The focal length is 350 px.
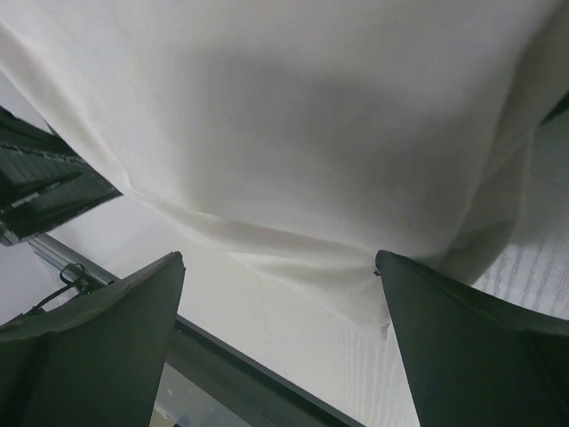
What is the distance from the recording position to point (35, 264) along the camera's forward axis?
750 mm

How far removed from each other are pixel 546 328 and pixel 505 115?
0.07 metres

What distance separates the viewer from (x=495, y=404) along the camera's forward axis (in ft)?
0.23

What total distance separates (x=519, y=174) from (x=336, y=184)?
0.218 ft

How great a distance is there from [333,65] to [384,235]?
0.07 metres

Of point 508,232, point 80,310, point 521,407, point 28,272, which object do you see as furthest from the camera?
point 28,272

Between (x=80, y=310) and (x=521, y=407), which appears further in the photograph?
(x=80, y=310)

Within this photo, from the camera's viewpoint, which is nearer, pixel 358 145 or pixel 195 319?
pixel 358 145

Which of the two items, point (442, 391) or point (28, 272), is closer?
point (442, 391)

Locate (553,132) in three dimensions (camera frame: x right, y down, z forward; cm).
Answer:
(7.9, -2.5, 10.2)

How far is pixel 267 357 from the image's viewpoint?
308 mm

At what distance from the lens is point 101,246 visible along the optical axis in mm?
419

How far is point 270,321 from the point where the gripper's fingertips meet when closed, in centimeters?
13.8

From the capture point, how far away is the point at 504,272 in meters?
0.14

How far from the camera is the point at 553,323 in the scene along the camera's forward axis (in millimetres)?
71

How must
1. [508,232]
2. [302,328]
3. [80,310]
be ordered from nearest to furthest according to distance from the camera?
[80,310] < [508,232] < [302,328]

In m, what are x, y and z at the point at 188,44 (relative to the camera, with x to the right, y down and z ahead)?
(-0.042, -0.074, 0.147)

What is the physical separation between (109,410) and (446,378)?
88mm

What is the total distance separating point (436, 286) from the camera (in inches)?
3.88

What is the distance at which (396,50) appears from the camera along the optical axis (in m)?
0.11

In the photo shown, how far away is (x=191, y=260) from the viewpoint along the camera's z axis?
0.974 feet

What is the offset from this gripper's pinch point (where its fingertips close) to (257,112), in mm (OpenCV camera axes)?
(-11, -63, 0)

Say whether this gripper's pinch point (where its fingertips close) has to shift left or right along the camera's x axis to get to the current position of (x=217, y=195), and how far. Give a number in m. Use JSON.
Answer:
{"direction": "left", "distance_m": 0.036}

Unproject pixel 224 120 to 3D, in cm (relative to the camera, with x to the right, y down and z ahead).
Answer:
(-2.9, -4.4, 15.9)

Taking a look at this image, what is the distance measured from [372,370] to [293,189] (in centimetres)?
14.0

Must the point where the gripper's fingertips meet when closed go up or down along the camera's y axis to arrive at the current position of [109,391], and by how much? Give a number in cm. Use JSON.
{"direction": "down", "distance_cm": 2.6}

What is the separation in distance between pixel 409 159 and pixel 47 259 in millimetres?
729
